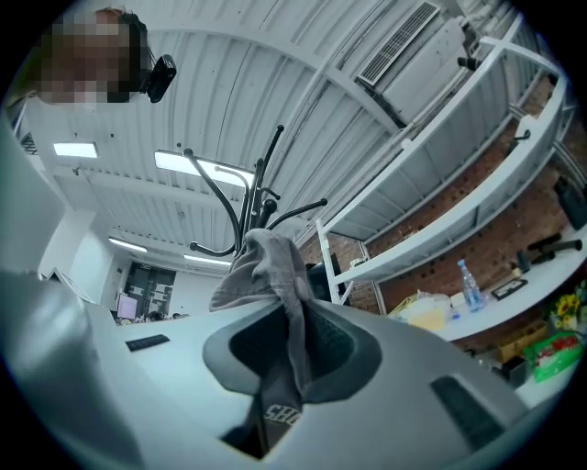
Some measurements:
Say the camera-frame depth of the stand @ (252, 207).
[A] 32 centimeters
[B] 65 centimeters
[A] 32 centimeters

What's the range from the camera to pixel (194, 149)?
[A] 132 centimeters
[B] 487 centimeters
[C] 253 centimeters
[A] 132 centimeters

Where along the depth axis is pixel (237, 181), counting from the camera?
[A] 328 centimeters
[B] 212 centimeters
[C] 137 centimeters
[C] 137 centimeters

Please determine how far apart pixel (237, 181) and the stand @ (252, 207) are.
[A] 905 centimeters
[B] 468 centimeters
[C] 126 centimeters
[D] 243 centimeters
[C] 126 centimeters

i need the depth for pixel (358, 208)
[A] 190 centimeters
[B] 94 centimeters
[B] 94 centimeters

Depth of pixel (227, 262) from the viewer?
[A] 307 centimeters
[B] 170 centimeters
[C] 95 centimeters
[A] 307 centimeters

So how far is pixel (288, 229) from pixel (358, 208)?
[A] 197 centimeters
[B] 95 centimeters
[A] 197 centimeters

